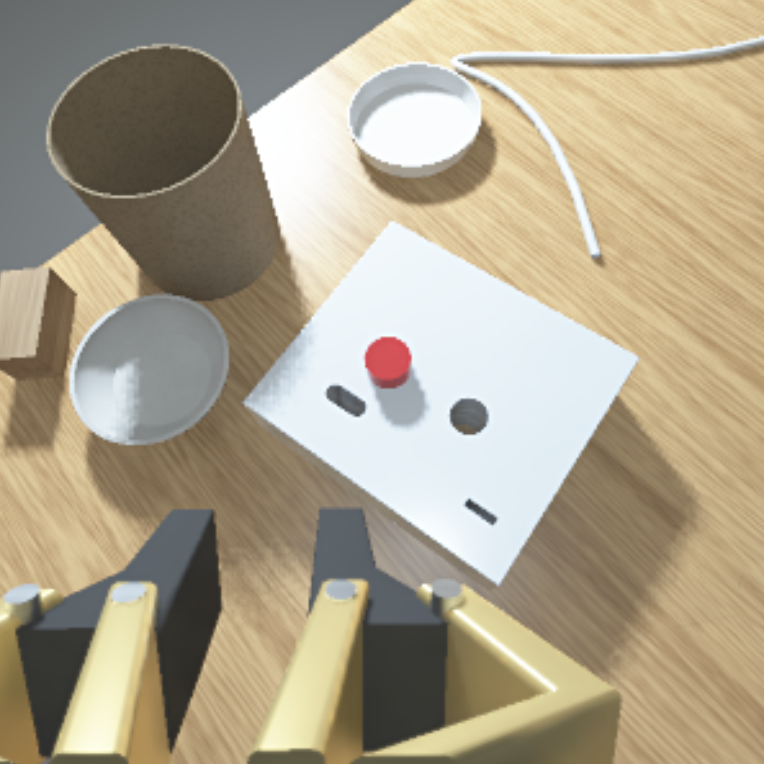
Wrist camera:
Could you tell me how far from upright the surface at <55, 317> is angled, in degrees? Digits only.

1

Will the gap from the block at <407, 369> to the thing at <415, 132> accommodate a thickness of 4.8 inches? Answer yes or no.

No.

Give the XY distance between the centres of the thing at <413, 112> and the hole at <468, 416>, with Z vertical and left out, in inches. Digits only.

8.4

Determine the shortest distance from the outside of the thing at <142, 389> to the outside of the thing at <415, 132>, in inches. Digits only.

5.6

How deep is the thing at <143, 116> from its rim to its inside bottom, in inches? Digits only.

3.8

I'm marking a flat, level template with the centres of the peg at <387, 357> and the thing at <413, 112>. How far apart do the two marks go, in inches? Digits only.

7.4

